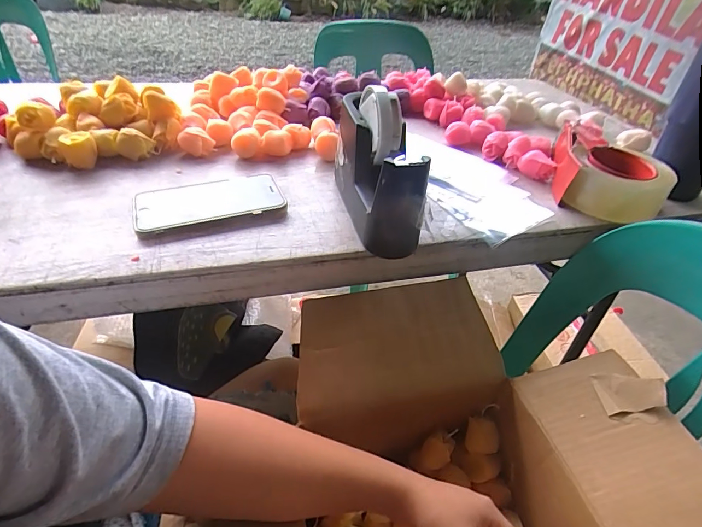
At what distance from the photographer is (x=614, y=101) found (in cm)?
196.2

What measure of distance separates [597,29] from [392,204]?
8.072 feet

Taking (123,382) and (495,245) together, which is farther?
(495,245)

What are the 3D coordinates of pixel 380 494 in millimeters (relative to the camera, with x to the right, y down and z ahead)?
(23, 181, 326)

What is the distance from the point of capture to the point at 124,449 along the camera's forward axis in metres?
0.266

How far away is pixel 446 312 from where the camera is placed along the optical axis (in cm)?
45.8

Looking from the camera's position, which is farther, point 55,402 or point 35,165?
point 35,165

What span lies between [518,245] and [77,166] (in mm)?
543

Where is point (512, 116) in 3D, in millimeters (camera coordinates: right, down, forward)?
(290, -266, 747)

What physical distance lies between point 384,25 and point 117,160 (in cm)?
103.6

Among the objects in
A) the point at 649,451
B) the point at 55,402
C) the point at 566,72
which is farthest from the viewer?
the point at 566,72

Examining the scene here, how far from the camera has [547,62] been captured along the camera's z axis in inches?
96.72

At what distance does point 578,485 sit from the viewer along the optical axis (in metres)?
0.371

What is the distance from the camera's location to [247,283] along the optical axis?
0.414 meters

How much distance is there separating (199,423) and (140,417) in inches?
1.65

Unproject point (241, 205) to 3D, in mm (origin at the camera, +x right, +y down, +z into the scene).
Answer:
(-120, -63, 453)

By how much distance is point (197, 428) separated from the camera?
305 millimetres

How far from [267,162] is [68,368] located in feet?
1.226

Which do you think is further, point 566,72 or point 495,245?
point 566,72

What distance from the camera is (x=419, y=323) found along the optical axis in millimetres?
450

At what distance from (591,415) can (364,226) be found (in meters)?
0.293

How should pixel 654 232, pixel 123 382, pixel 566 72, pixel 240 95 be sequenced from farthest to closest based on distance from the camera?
pixel 566 72, pixel 240 95, pixel 654 232, pixel 123 382

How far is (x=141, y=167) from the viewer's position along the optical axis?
526 millimetres
